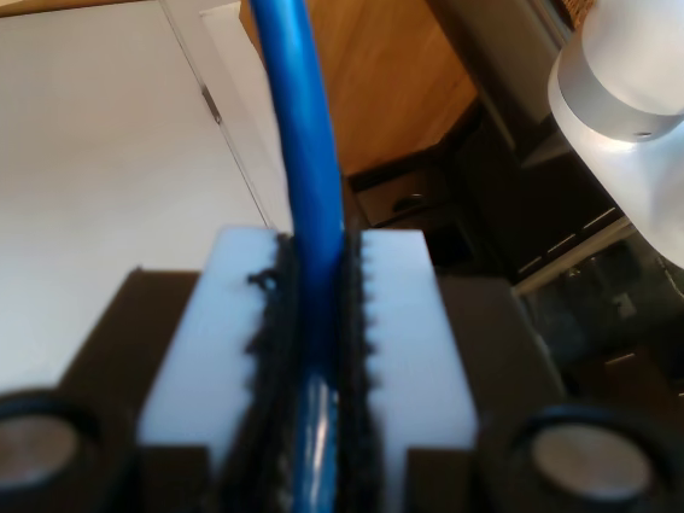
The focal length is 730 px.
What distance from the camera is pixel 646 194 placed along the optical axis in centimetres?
50.8

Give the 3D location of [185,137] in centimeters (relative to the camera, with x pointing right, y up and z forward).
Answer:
(-33.5, 25.5, 156.7)

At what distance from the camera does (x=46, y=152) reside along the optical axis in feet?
4.666

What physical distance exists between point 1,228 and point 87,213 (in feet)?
0.495

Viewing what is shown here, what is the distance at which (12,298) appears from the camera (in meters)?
1.259

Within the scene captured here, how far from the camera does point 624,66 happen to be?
0.439 m

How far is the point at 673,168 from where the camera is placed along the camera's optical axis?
1.613 feet

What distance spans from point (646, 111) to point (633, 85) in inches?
0.97

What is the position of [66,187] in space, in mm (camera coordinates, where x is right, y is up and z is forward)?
(-524, 131, 1404)

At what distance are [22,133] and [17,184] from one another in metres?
0.118

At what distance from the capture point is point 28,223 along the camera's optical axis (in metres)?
1.337

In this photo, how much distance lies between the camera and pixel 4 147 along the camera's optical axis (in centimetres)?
139.1

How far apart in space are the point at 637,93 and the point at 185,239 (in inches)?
43.92

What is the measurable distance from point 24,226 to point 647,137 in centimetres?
114.6

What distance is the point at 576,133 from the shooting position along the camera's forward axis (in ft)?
1.697

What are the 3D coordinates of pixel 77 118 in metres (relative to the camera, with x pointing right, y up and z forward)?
(-0.533, 0.278, 1.486)

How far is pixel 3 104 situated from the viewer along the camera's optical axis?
1.436 meters
